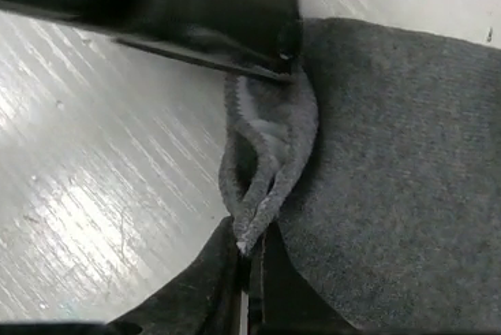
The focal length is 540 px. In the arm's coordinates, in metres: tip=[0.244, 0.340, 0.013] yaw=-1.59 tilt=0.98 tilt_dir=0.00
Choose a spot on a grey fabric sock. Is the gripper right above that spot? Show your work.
Grey fabric sock: at (483, 189)
Going straight down, the gripper lands at: (250, 231)
Offset right in the picture: about 0.067 m
Offset up in the picture: about 0.012 m
Picture right, in the arm's axes = (cos(yaw), sin(yaw)) = (cos(-1.59), sin(-1.59)) = (-0.019, -1.000)
Picture up, in the arm's axes = (-sin(yaw), cos(yaw)) = (1.000, -0.019)
Move = offset right * picture right + offset up * picture up = 0.067 * (-0.019, -1.000) + 0.012 * (1.000, -0.019) = (0.011, -0.067) m
Goal = tip + move = (0.244, 0.340) + (0.011, -0.067) = (0.255, 0.273) m
Distance to move = sqrt(0.011^2 + (-0.067)^2) = 0.068 m
Lined up (within 0.02 m)? 0.068 >= 0.02, so no
